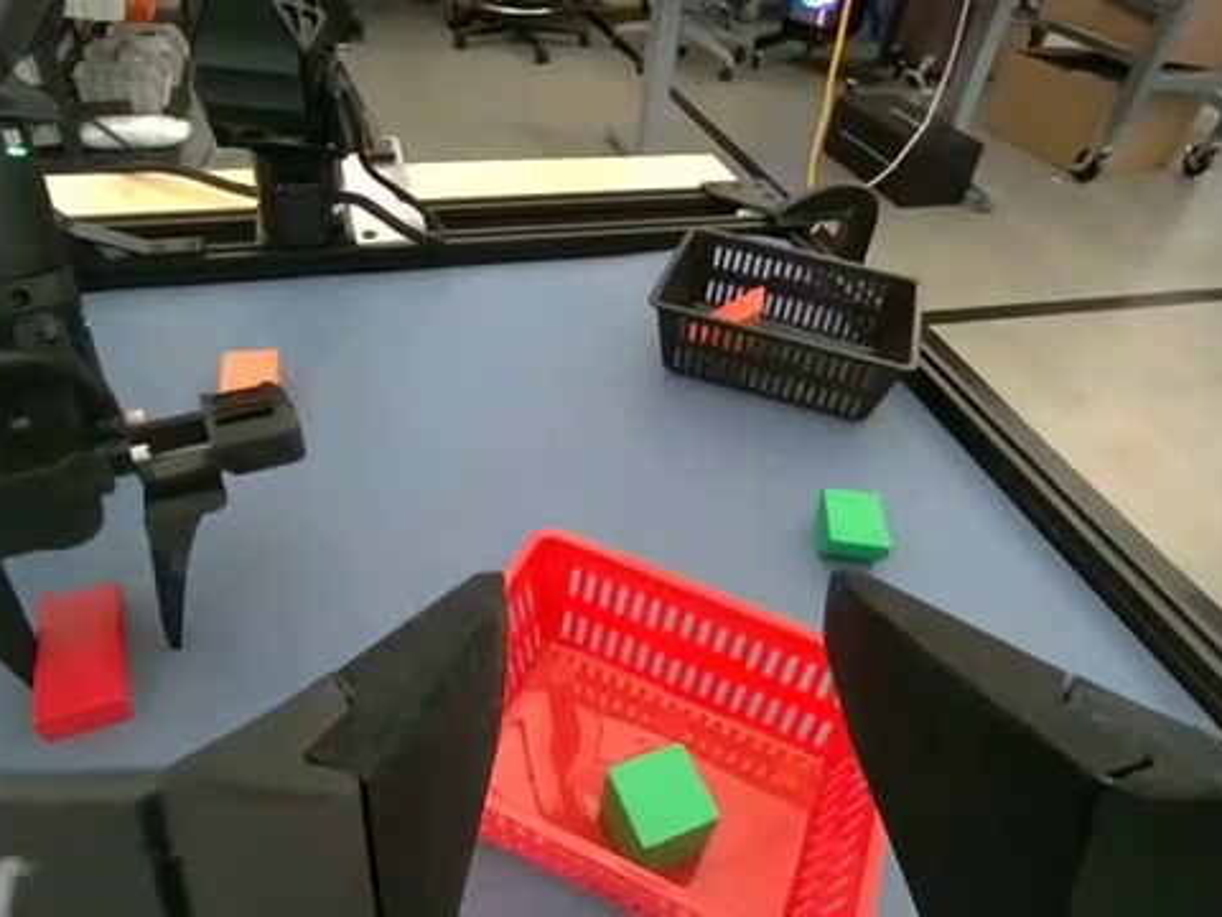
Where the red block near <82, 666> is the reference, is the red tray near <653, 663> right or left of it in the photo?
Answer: Right
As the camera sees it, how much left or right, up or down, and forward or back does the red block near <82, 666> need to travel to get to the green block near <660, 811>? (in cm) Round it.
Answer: Right 22cm, down 4cm, back 4cm
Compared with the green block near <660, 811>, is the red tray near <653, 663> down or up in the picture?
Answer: Up
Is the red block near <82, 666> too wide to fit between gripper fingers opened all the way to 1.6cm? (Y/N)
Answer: Y
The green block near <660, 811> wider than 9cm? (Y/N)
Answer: N
